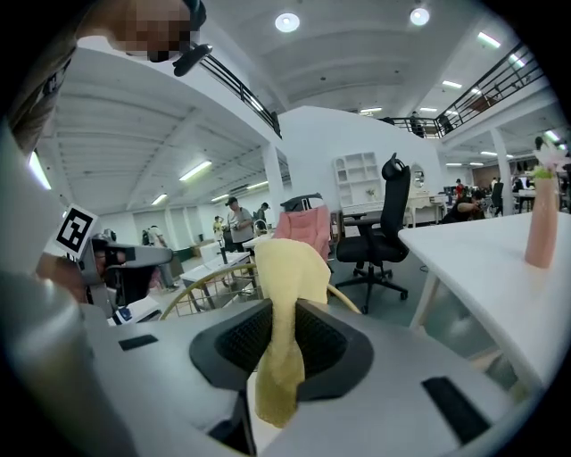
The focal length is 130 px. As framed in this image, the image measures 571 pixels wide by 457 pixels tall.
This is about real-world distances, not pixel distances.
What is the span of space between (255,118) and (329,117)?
6.352 feet

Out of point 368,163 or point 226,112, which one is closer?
point 226,112

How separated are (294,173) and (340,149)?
1.243 m

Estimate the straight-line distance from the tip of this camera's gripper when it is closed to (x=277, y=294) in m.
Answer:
0.004

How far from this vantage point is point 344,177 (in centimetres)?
279.1

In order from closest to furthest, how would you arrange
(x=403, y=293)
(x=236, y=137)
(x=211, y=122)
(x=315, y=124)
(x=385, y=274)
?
(x=403, y=293) < (x=385, y=274) < (x=211, y=122) < (x=236, y=137) < (x=315, y=124)

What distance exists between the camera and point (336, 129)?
8.691 feet

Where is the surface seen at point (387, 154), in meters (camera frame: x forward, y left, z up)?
(2.425, -2.360, 1.789)

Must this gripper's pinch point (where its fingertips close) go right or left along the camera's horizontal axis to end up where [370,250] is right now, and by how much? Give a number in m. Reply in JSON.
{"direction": "right", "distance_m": 0.577}

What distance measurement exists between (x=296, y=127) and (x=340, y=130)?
109.3 cm

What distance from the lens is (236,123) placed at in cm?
161.7

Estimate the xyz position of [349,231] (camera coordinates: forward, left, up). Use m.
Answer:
(2.602, -1.296, 0.002)

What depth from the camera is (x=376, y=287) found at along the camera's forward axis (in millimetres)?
1107

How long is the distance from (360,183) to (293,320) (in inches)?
130.46

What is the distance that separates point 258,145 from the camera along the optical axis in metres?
2.847

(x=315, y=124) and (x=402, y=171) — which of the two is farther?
(x=315, y=124)

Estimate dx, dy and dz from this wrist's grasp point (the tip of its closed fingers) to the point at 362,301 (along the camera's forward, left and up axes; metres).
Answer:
(0.894, -0.674, -0.553)

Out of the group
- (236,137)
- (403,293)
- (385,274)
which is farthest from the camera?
(236,137)

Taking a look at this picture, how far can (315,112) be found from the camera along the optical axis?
8.811 ft

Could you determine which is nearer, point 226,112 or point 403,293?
point 403,293

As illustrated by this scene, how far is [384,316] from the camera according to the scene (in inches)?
30.21

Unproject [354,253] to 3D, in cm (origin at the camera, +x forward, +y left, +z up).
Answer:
(91.3, -50.1, -15.6)

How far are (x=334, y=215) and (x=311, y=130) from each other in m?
2.201

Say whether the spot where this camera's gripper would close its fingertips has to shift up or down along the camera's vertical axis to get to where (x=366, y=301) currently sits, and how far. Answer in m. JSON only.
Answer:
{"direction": "down", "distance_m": 0.489}

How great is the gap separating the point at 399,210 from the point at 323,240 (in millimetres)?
634

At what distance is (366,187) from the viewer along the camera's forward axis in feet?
8.837

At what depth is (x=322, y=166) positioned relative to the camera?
2.949 meters
